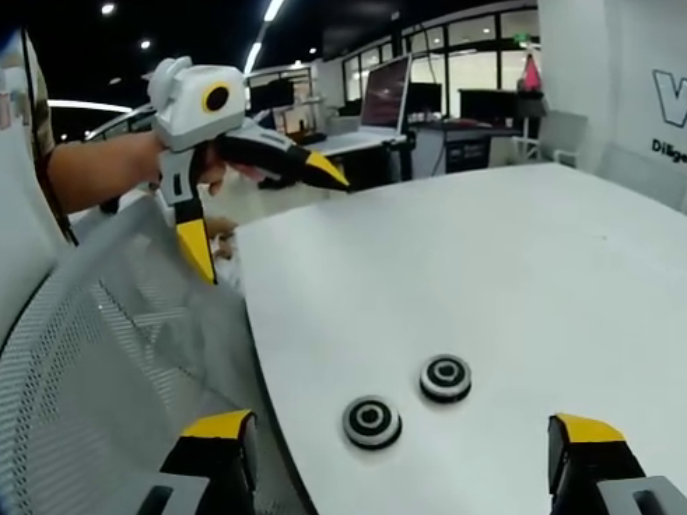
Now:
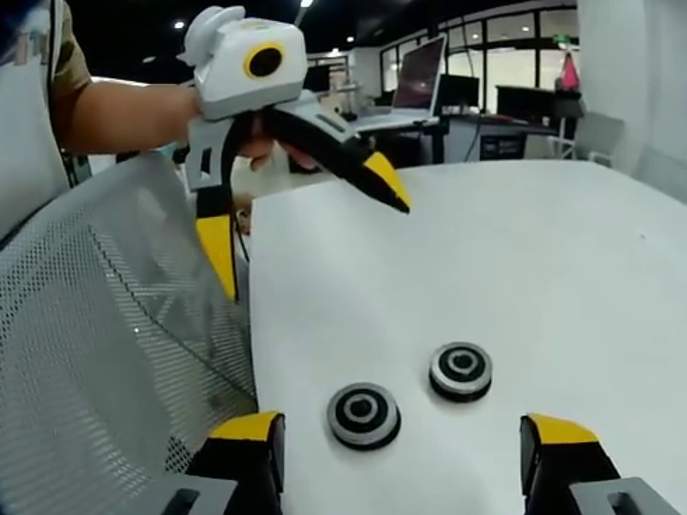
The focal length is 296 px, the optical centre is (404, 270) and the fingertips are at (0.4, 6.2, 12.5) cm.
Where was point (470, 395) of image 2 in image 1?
[455, 397]
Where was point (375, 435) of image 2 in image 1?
[383, 436]
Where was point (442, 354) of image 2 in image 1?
[429, 366]
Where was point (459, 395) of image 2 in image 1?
[446, 398]
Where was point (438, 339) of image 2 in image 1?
[424, 351]
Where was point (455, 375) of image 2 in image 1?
[441, 382]
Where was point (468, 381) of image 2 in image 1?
[452, 386]
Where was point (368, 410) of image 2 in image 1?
[376, 417]
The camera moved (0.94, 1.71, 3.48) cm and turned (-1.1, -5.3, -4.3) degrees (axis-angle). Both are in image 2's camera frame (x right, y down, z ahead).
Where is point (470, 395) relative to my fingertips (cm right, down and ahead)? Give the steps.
Same point in image 1: (455, 397)
Lens distortion: small
With the camera's turn undone = (455, 397) rotated by (1.1, 5.3, 4.3) degrees = (474, 397)
Parallax in x = 474 - 470 = 4 px, too small to triangulate
Depth by eye ≈ 17.5 cm
Right of the camera ≈ 4.3 cm
Down from the camera ≈ 8.0 cm
Offset = (right, down, depth) - fingertips = (4.3, 8.0, 17.5) - (0.4, 6.2, 12.5) = (3.9, 1.8, 5.0) cm
Between the fingers? no
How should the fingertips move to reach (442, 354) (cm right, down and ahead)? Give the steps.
Same point in image 1: (429, 366)
Lens distortion: small
With the camera's turn undone = (429, 366) rotated by (1.1, 5.3, 4.3) degrees = (449, 363)
Parallax in y = 363 - 354 = 9 px, too small to triangulate
Depth by eye ≈ 19.4 cm
Right of the camera ≈ 2.6 cm
Down from the camera ≈ 5.7 cm
Offset = (right, down, depth) - fingertips = (2.6, 5.7, 19.4) - (0.4, 6.2, 12.5) = (2.2, -0.5, 6.9) cm
Between the fingers? no
